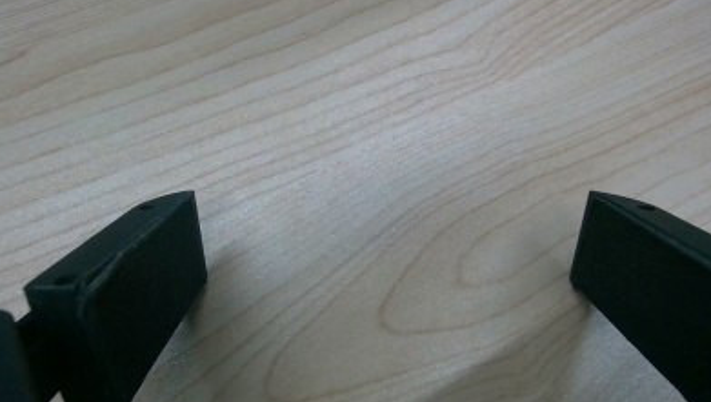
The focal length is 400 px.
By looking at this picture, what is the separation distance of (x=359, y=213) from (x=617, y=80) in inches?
4.09

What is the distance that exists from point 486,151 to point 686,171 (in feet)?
0.204

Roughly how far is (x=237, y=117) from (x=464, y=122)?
7.3cm

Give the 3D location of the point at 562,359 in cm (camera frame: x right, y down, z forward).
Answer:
(5.2, 4.0, 9.8)

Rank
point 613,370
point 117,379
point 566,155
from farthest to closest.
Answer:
point 566,155 > point 613,370 > point 117,379

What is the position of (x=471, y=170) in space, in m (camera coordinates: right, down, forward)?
(0.036, -0.009, 0.121)

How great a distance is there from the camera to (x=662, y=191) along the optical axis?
4.66 inches

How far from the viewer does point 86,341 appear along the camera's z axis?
0.185 ft

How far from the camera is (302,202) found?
0.378ft

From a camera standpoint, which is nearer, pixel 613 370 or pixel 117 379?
pixel 117 379

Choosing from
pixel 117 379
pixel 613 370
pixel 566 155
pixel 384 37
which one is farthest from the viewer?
pixel 384 37

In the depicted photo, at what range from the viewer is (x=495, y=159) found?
12.2 cm

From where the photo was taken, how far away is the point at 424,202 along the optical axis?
116 mm

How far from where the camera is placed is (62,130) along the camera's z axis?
124 millimetres

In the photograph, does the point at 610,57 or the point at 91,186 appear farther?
the point at 610,57

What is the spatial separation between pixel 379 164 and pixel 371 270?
0.108 ft

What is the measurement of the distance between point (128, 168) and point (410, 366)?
0.325 feet

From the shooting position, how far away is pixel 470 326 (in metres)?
0.101

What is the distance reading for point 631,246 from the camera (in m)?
0.075

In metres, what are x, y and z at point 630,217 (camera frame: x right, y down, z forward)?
(0.053, 0.003, 0.075)

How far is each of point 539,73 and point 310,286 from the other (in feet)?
0.351

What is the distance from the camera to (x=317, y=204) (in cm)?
11.5

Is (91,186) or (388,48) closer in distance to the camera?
(91,186)
